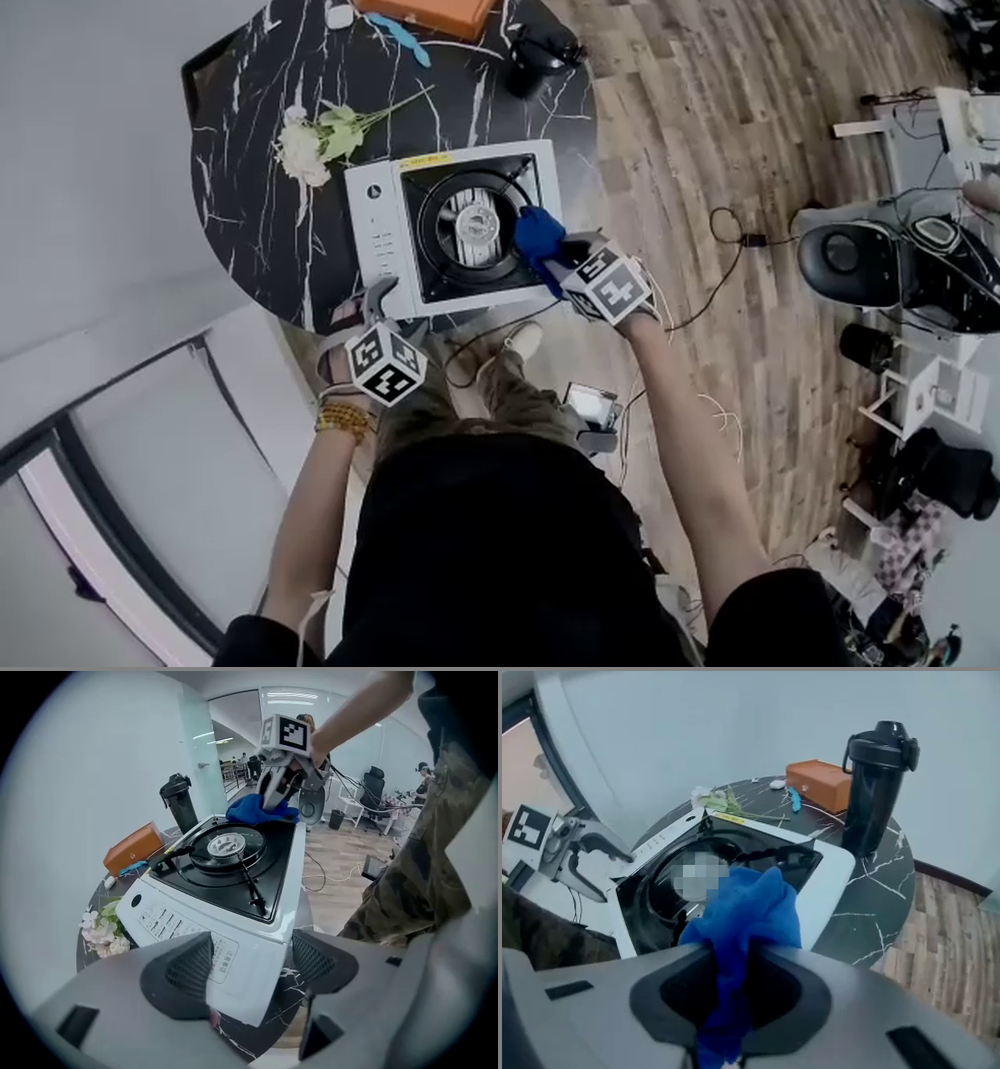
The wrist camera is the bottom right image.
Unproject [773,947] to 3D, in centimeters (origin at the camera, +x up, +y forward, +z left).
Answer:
(-4.8, 9.0, -1.5)

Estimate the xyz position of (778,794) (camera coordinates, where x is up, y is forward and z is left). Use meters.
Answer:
(0.261, 0.498, -0.096)

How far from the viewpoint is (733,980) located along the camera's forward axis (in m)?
0.093

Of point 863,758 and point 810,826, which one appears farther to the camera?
point 810,826

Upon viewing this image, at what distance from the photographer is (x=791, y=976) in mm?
64

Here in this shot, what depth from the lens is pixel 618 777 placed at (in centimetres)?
54.1

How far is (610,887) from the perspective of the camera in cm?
19.8

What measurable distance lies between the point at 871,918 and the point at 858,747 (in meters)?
0.234

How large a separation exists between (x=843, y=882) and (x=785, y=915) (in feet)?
0.277

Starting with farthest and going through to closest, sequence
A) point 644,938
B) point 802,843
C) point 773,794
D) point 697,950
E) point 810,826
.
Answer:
point 773,794 → point 810,826 → point 802,843 → point 644,938 → point 697,950

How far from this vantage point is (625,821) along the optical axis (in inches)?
26.98

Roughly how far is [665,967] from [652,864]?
7.96 inches

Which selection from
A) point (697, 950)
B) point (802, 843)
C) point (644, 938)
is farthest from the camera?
point (802, 843)

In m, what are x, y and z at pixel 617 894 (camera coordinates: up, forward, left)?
(-0.038, 0.185, 0.203)

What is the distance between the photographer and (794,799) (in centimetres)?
43.9

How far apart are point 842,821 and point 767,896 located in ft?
1.137

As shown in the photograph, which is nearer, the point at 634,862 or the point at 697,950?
the point at 697,950

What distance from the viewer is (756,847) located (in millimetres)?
201

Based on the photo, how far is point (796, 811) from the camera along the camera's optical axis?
1.311 ft

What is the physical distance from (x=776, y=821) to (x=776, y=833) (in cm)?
18.9

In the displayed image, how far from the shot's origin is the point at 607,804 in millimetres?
572

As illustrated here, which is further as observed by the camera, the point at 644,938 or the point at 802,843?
the point at 802,843

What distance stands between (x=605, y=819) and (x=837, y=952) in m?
1.063
